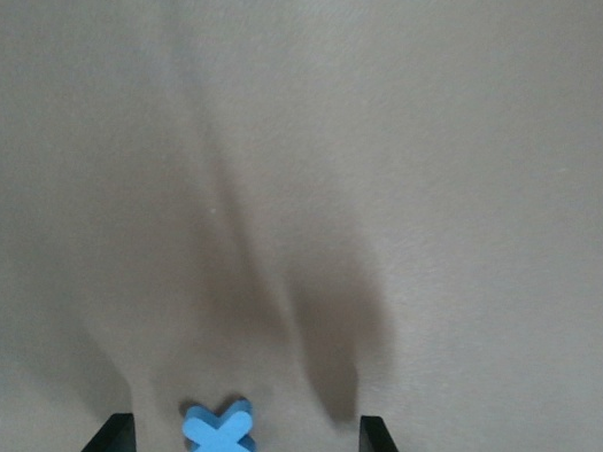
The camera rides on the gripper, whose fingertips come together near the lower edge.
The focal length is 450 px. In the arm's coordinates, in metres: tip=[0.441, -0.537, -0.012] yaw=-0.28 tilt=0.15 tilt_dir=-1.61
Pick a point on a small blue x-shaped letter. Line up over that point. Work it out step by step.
Small blue x-shaped letter: pixel (218, 438)
Going straight down, the gripper lands at: (246, 446)
Offset right in the picture ≈ -0.008 m
Offset up in the picture ≈ 0.011 m
Picture right, in the arm's axes = (cos(yaw), sin(yaw)) = (cos(-0.28), sin(-0.28)) = (0.961, -0.276)
Picture up, in the arm's axes = (-sin(yaw), cos(yaw)) = (0.276, 0.961)
Move = offset right * picture right + offset up * picture up = -0.008 * (0.961, -0.276) + 0.011 * (0.276, 0.961) = (-0.005, 0.013) m
Goal = tip + move = (0.441, -0.537) + (-0.005, 0.013) = (0.436, -0.524) m
Distance to move = sqrt((-0.005)^2 + 0.013^2) = 0.014 m
Lined up before the move (within 0.02 m)? 0.014 < 0.02, so yes
